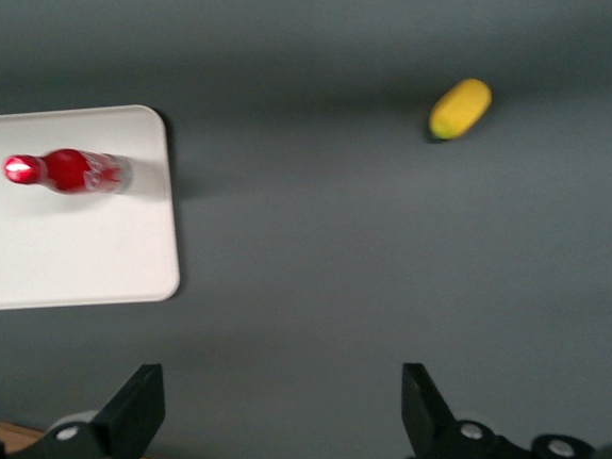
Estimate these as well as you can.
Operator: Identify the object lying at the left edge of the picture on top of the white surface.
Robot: It is a small bottle with a red cap and a red and white body.
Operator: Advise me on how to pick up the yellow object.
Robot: Grip gently across its narrow middle.
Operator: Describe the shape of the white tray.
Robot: The visible part of the tray is rectangular with rounded corners.
Operator: what is distance of the surface at 19,192 to the camera
I need it in inches.
Robot: about 22.3 inches
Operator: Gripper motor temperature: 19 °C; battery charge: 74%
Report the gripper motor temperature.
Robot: 19 °C
